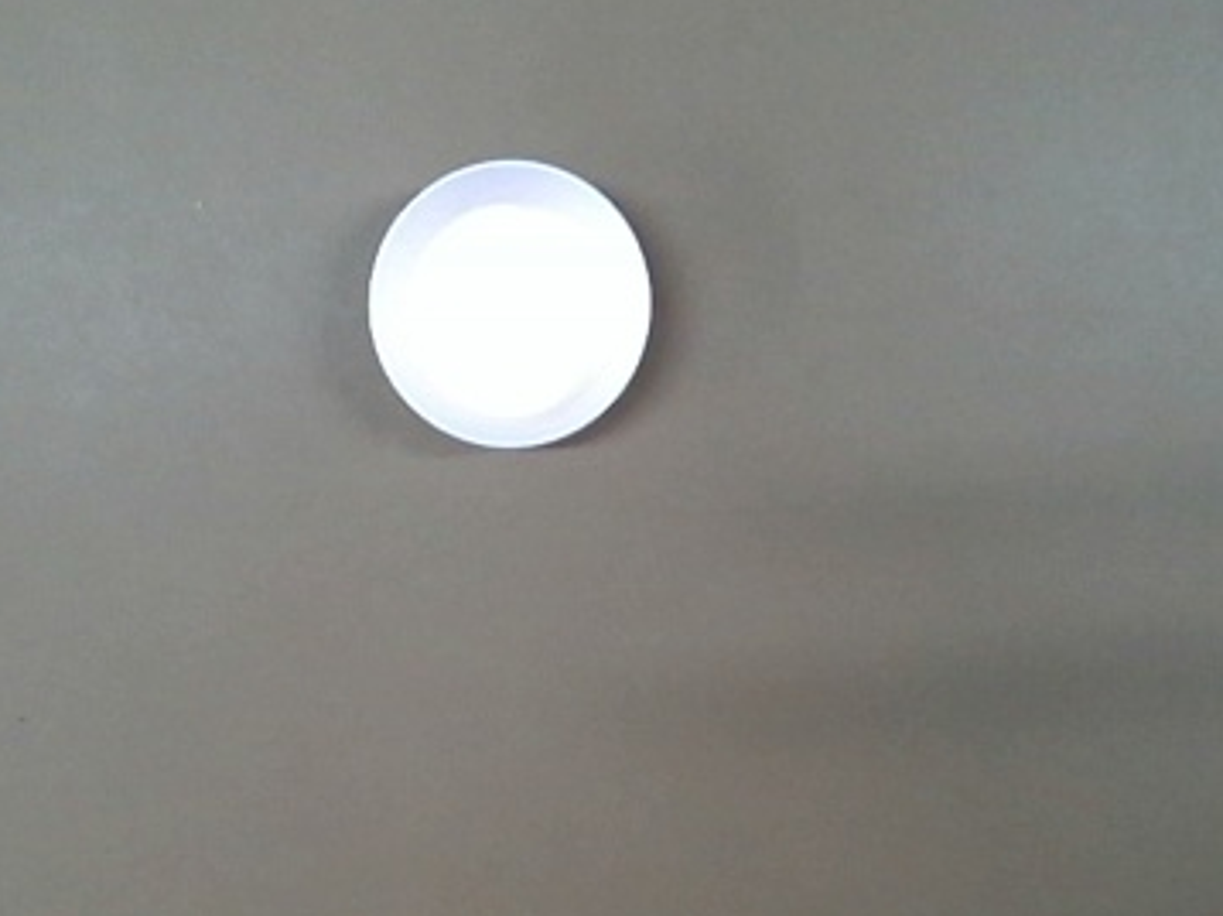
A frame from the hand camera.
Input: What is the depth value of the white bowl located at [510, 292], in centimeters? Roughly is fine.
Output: Its depth is about 59 cm.
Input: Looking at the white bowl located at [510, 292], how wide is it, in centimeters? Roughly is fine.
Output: About 12 cm across.
